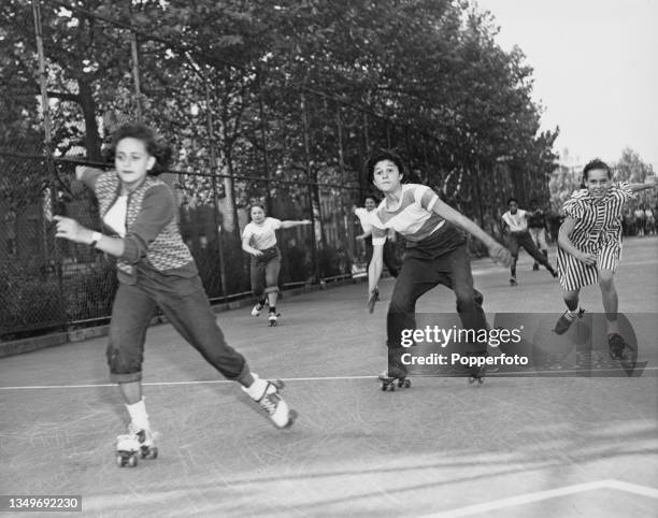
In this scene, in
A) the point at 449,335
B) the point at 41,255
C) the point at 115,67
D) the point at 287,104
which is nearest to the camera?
the point at 449,335

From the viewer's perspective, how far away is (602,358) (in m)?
6.78

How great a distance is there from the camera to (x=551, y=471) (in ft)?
12.5

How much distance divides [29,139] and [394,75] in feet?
55.1

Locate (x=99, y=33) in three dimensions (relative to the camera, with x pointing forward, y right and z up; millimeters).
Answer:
(14844, -3724, 3654)

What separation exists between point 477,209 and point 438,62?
1388cm

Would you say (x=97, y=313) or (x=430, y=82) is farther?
(x=430, y=82)

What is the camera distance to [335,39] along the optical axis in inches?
977

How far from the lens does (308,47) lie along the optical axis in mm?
23781

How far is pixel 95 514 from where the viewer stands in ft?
12.2

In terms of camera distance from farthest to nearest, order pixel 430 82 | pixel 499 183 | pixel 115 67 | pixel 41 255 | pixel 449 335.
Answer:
1. pixel 499 183
2. pixel 430 82
3. pixel 115 67
4. pixel 41 255
5. pixel 449 335

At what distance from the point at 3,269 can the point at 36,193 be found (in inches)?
45.9

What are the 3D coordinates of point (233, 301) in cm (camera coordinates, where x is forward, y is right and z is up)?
(1745, -182, -81)

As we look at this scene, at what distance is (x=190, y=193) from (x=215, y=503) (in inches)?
502

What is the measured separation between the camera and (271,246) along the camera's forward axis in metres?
13.1

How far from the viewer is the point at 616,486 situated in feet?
11.5

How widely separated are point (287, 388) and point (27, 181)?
6.96 metres

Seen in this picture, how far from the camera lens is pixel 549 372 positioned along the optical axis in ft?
20.8

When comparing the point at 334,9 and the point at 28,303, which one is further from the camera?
the point at 334,9

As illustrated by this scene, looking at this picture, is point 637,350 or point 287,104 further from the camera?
point 287,104

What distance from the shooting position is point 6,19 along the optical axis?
13.2m

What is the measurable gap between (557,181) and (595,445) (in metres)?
53.4

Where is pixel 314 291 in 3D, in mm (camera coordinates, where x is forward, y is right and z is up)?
(20844, -331, -747)
